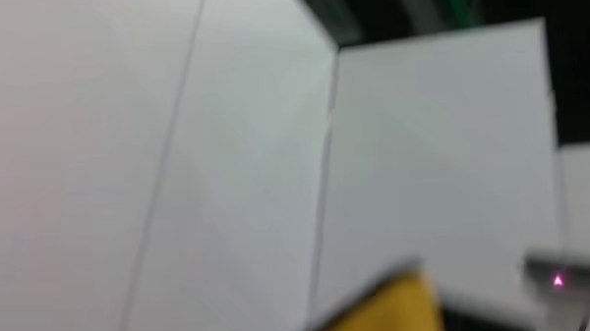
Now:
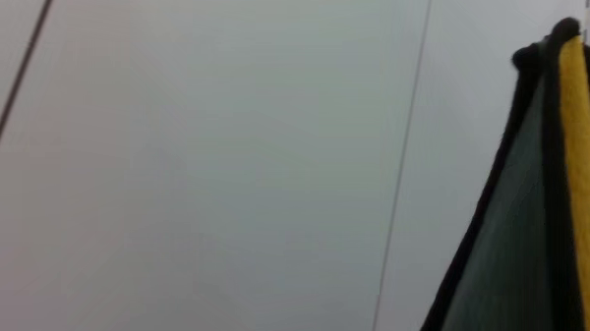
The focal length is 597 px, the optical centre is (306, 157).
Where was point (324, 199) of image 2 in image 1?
[26, 308]
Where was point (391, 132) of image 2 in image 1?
[114, 233]
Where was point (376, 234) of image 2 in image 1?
out of view
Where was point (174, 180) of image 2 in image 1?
out of view
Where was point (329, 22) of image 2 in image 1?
[48, 121]
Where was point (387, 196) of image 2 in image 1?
[105, 300]
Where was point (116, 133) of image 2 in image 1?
out of view
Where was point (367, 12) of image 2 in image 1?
[94, 113]
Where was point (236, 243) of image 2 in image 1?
out of view
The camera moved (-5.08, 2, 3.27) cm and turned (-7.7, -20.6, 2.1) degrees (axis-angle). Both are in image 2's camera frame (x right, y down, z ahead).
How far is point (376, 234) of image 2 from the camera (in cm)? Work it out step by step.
Same point in image 1: out of view, so can't triangulate
Depth ≈ 56.8 cm
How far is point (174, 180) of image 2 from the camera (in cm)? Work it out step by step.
Same point in image 1: out of view, so can't triangulate
Depth ≈ 41.9 cm
